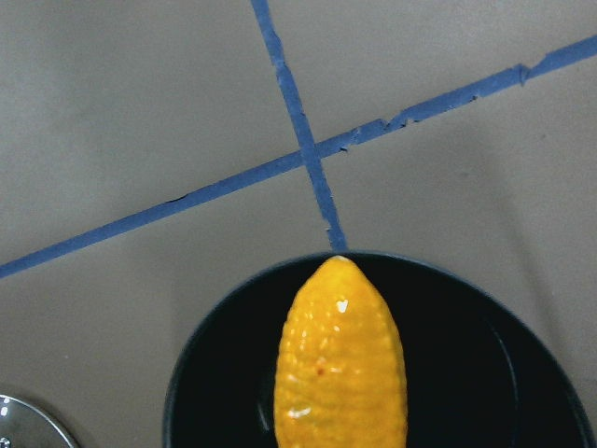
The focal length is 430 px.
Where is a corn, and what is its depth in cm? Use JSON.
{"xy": [340, 377], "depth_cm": 16.7}
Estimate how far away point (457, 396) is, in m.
0.239
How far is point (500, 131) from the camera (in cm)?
23.9
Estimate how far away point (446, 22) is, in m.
0.247
